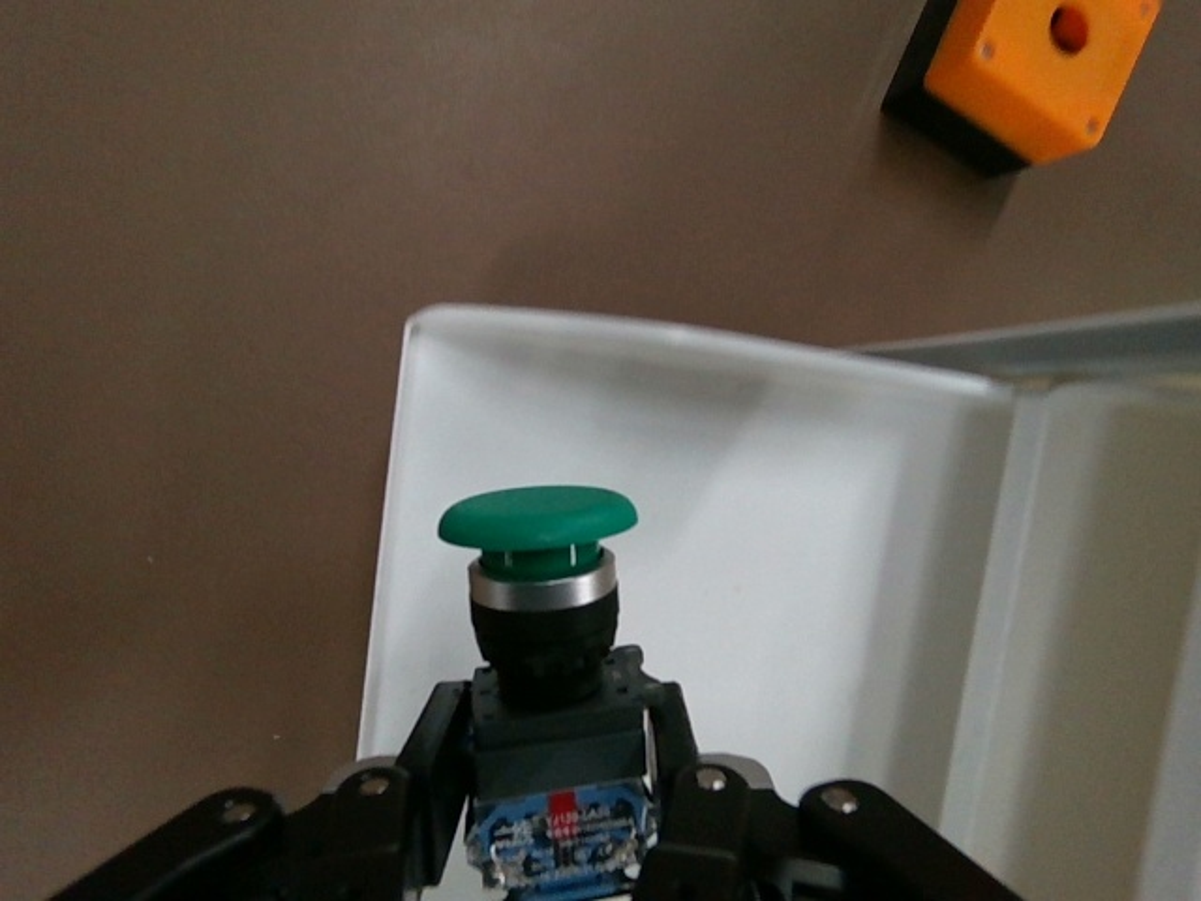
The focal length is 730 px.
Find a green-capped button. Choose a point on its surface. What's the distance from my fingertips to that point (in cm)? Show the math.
Where the fingertips would meet: at (557, 717), depth ≈ 16.4 cm
Green-capped button: at (539, 534), depth ≈ 12.9 cm
Ahead = object depth - fingertip depth = 12.9 - 16.4 = -3.5 cm
Right of the fingertips ≈ -0.1 cm
Down from the fingertips ≈ -4.6 cm
Distance = √(ahead² + right² + down²) = √((-3.5)² + (-0.1)² + (-4.6)²) = 5.8 cm
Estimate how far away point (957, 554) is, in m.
0.263
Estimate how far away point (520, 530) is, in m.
0.129
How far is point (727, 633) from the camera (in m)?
0.295
